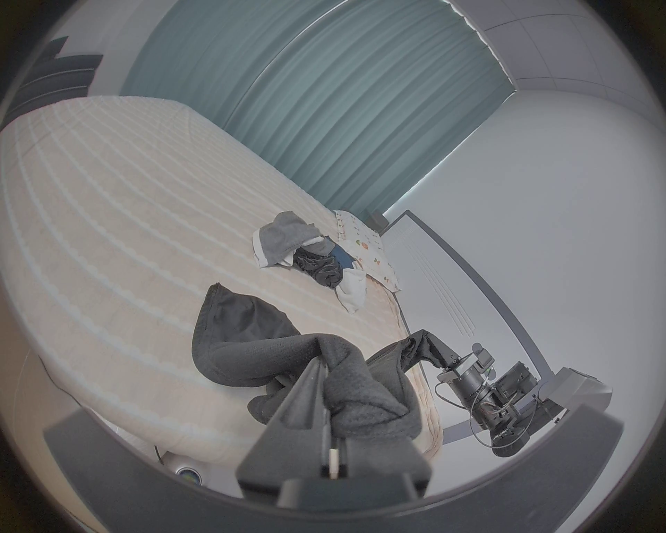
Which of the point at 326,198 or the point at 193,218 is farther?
the point at 326,198

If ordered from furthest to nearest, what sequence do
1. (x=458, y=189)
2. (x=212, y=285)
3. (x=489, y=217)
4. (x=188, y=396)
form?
(x=458, y=189) → (x=489, y=217) → (x=212, y=285) → (x=188, y=396)

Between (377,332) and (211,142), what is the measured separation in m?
1.238

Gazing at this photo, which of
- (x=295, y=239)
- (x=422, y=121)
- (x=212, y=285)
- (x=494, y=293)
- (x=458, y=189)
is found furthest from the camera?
(x=422, y=121)

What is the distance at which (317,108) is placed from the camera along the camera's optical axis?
119.8 centimetres

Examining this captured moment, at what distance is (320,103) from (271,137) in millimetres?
507

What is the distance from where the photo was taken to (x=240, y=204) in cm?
58.5

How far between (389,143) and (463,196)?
81.7 cm

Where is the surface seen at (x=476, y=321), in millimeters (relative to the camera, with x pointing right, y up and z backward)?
(584, -224, -590)

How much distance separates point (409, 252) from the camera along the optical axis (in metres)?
1.143

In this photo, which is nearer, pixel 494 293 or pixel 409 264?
pixel 494 293

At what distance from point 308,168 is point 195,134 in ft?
3.263

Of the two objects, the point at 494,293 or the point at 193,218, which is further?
the point at 494,293

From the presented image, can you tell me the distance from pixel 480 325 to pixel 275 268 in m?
0.789

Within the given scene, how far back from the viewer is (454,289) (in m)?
0.754

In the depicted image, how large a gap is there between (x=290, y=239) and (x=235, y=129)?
5.070ft

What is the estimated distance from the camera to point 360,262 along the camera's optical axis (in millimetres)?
956

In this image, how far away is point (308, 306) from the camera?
1.656 ft

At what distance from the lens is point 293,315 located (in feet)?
1.444

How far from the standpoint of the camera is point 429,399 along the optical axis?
546mm

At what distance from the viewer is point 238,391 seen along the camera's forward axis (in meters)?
0.236

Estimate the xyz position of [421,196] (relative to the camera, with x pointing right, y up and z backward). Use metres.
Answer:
(0.776, 0.602, -1.412)

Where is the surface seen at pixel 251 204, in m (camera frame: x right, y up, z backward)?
(-0.308, 0.236, -0.637)
